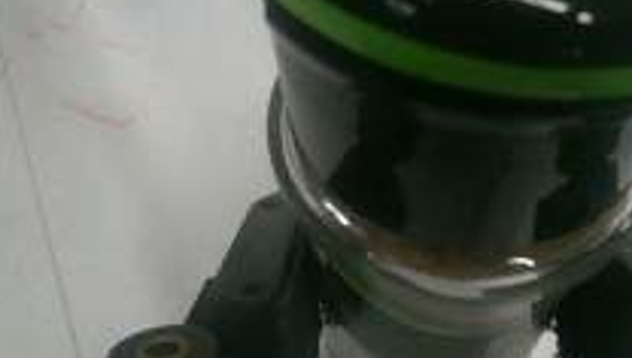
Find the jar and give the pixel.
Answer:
[481, 144]

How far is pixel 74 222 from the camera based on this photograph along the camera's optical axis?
157 millimetres

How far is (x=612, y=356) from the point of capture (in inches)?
2.98

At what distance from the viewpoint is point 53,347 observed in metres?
0.140

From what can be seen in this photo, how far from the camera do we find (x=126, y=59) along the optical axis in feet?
0.606

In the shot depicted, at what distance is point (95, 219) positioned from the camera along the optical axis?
0.515 feet

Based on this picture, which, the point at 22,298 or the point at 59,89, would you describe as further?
the point at 59,89

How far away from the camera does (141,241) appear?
15.3cm

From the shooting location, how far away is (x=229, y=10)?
0.193 metres

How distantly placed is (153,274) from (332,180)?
105 millimetres

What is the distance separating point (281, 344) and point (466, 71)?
38mm

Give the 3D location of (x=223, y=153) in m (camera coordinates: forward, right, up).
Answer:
(0.165, -0.022, 0.006)

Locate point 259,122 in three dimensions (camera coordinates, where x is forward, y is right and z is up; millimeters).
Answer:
(170, -14, 14)

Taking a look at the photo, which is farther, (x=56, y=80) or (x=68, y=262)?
(x=56, y=80)

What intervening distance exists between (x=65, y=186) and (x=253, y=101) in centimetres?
5.0

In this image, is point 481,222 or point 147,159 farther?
point 147,159

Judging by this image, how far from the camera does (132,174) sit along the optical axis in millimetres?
164

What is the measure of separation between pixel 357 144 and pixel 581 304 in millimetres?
56
